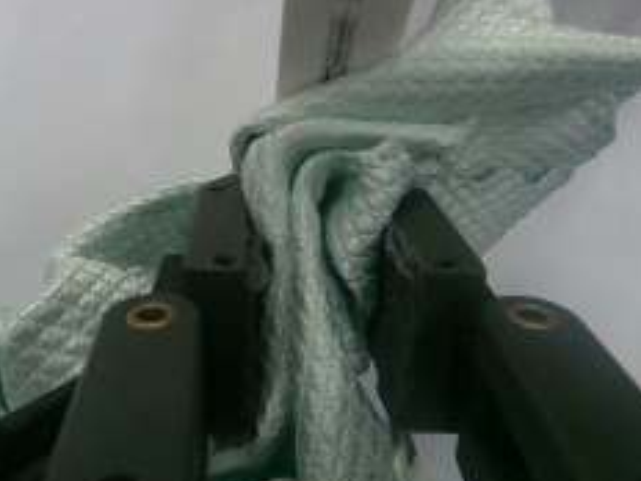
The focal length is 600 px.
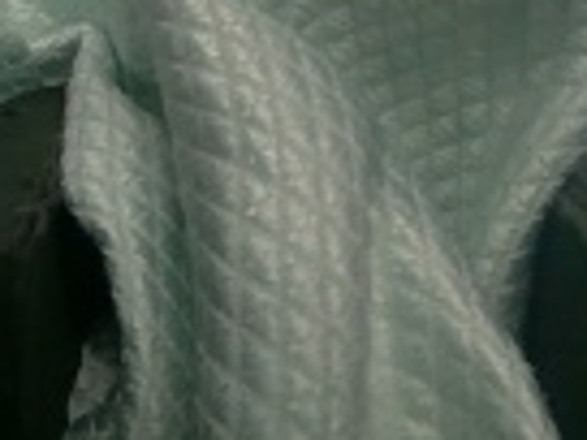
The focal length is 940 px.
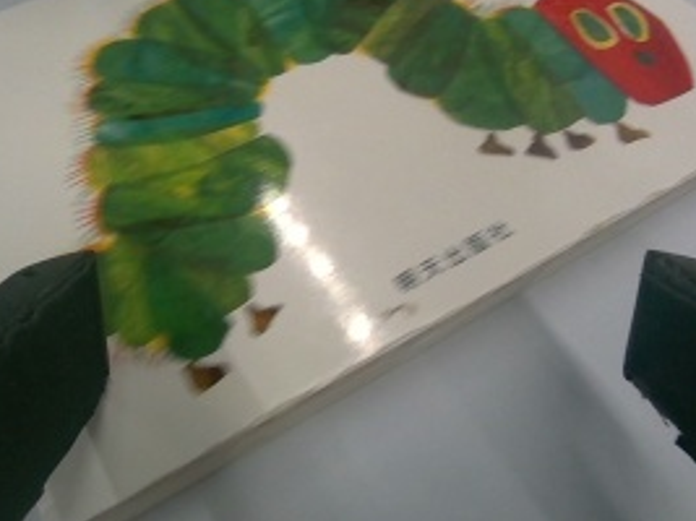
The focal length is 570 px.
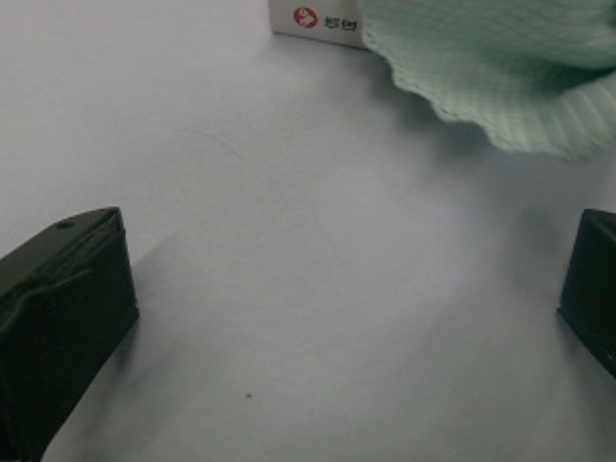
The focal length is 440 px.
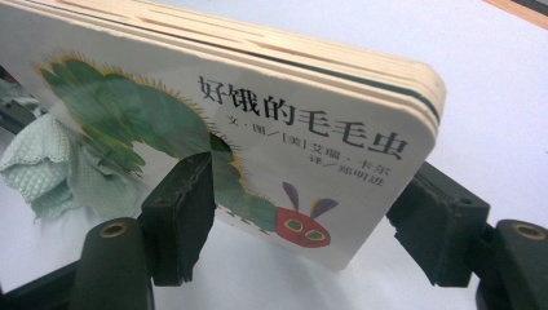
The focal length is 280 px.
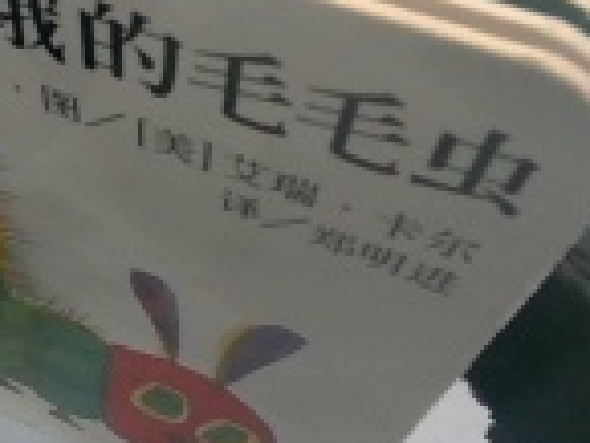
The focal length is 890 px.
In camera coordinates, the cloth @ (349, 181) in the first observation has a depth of 11.3 cm.
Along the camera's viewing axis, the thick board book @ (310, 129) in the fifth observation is 6.3 cm out.
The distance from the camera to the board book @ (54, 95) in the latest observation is 6.7 cm.
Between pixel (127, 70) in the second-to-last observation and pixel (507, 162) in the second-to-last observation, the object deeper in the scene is pixel (507, 162) in the second-to-last observation.
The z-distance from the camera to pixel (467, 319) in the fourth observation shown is 9.6 cm.
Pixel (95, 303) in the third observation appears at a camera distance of 7.9 cm.
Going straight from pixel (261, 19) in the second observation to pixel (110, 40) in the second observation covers 1.8 cm.
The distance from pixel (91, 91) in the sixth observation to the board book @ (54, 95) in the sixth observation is 0.3 cm.
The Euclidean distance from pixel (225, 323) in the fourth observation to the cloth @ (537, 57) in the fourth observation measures 8.6 cm.
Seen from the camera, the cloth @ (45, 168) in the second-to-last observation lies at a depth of 16.8 cm.
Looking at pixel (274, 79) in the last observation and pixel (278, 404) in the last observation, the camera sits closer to pixel (274, 79) in the last observation.
